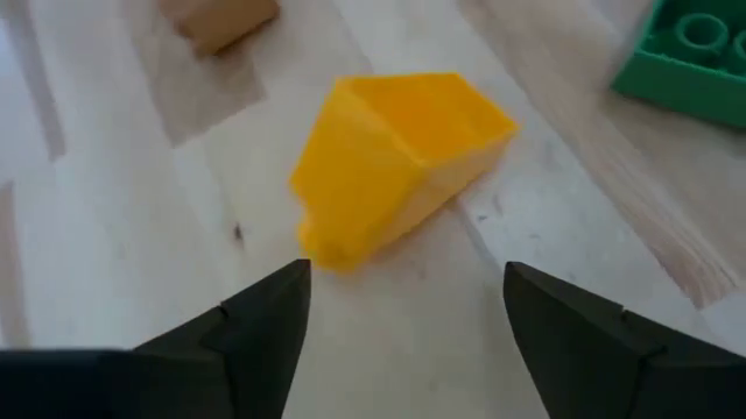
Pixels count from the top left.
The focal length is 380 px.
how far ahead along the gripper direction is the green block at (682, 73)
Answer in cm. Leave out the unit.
2.8
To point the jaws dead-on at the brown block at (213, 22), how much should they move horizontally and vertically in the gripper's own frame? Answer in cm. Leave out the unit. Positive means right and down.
[-7.7, -7.4]
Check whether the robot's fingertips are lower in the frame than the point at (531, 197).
Yes.
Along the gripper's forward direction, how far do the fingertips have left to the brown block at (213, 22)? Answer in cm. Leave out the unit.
7.7
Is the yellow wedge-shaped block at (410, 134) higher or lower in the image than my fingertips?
Higher.
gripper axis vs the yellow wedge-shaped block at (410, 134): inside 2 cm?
No.
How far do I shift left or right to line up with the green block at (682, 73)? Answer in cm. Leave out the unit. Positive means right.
8.5
